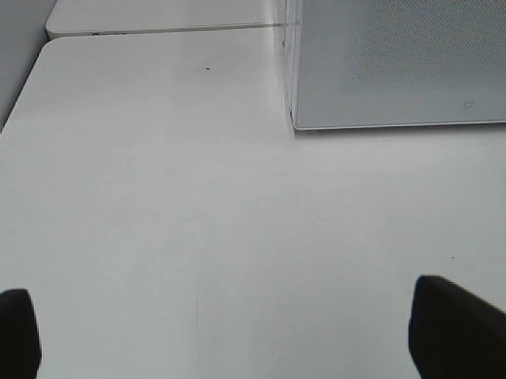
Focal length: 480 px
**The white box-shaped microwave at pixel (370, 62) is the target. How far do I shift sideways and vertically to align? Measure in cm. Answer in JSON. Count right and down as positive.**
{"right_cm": 14.3, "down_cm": -4.2}

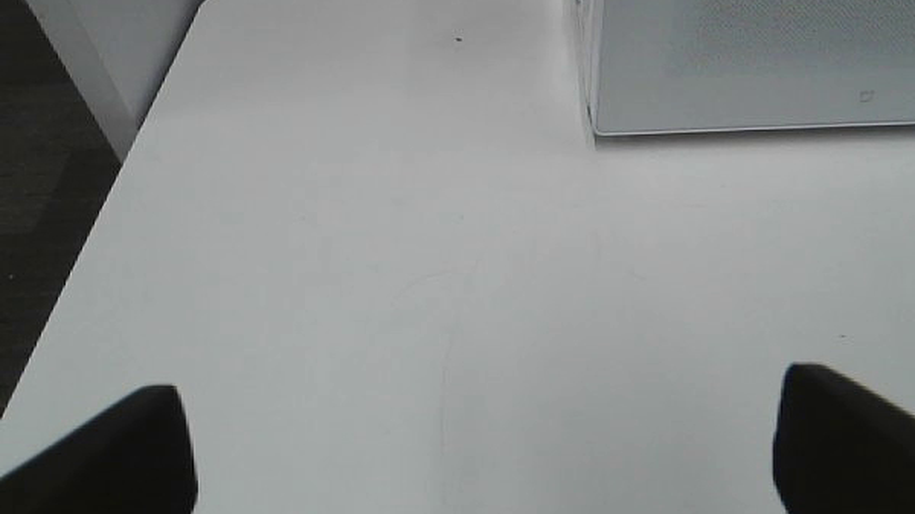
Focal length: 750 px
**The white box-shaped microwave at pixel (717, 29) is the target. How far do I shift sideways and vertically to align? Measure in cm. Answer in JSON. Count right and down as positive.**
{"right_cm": 14.6, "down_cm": -4.2}

